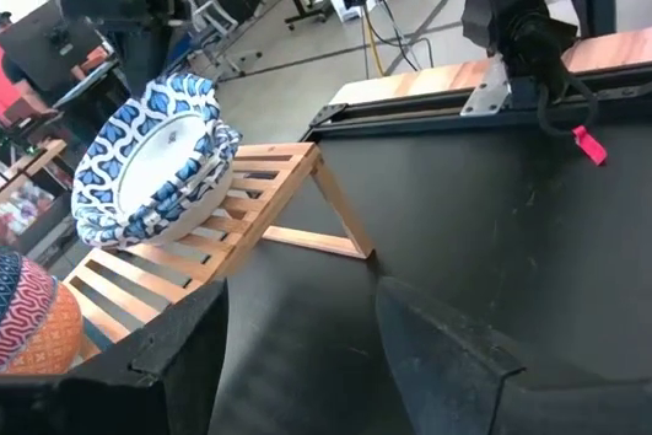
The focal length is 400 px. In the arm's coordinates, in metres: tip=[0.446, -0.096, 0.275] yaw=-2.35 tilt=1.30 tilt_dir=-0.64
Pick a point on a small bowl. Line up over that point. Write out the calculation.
Small bowl: pixel (154, 171)
Going straight down, the gripper lands: below the picture
Gap right in the picture ≈ -0.177 m
Gap up in the picture ≈ 0.299 m
Picture right, in the arm's axes = (cos(yaw), sin(yaw)) = (cos(-2.35), sin(-2.35)) = (-0.703, -0.711)
Picture up, in the arm's axes = (-sin(yaw), cos(yaw)) = (0.711, -0.703)
Move = gap right × picture right + gap up × picture up = -0.177 × (-0.703, -0.711) + 0.299 × (0.711, -0.703) = (0.337, -0.084) m
Goal = tip + move = (0.446, -0.096) + (0.337, -0.084) = (0.783, -0.180) m
Length of the move = √(0.337² + (-0.084)²) = 0.347 m
Lined up before moving (within 0.02 m)? 0.347 ≥ 0.02, so no
